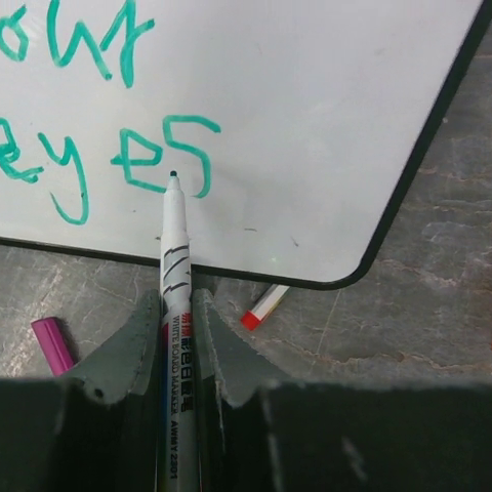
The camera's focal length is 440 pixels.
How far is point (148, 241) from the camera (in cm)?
22.0
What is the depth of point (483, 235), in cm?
24.8
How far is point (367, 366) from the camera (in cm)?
24.0
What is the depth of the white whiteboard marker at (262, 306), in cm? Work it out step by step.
True span ≈ 2.9 cm
Edge pixels: (245, 326), (282, 286)
Apparent span = √((282 - 245)² + (326 - 286)²) = 54 px
Distance = focal length · true span / apparent span = 440 · 2.9 / 54 = 23.6 cm
